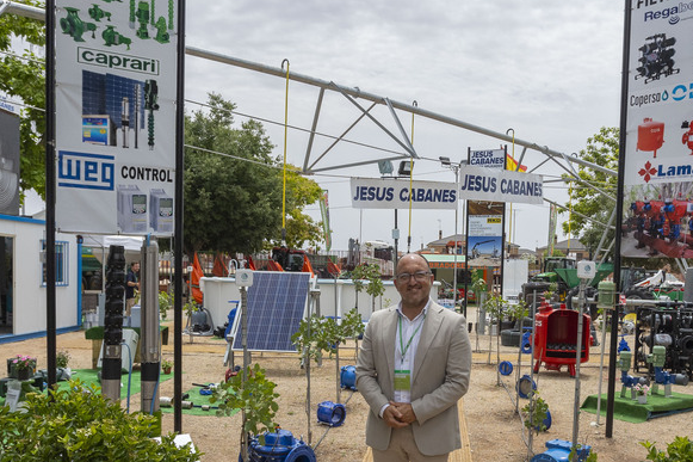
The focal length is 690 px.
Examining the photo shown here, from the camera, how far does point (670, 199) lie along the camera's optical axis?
21.8ft

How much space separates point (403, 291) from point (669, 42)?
469 centimetres

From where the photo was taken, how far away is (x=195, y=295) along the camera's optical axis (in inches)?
740

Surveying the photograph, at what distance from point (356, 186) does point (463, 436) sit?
623 centimetres

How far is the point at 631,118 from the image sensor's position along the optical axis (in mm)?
7072

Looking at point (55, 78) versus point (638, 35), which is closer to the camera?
point (55, 78)

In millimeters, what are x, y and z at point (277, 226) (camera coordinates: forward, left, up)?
(35195, 3316, 107)

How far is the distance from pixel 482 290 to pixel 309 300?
4.68 m

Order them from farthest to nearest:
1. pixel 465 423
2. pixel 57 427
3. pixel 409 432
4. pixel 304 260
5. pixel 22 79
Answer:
pixel 22 79 → pixel 304 260 → pixel 465 423 → pixel 409 432 → pixel 57 427

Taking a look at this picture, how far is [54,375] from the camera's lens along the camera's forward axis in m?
4.78

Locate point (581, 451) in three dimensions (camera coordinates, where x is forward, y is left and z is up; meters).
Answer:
(5.34, -1.94, -1.82)

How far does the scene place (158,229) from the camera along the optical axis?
525 cm

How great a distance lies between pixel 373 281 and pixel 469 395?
5.14m

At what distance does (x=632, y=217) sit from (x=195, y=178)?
93.9 feet

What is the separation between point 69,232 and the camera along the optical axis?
528 centimetres

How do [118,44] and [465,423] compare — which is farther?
[465,423]

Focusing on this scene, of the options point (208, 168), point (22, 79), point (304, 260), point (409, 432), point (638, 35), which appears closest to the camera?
point (409, 432)

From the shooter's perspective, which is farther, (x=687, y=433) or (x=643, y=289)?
(x=643, y=289)

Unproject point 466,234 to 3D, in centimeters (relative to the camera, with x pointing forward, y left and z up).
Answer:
(1655, -296, -12)

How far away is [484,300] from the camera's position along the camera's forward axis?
592 inches

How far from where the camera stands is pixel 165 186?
533cm

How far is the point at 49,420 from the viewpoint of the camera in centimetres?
248

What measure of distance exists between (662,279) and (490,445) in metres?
23.6
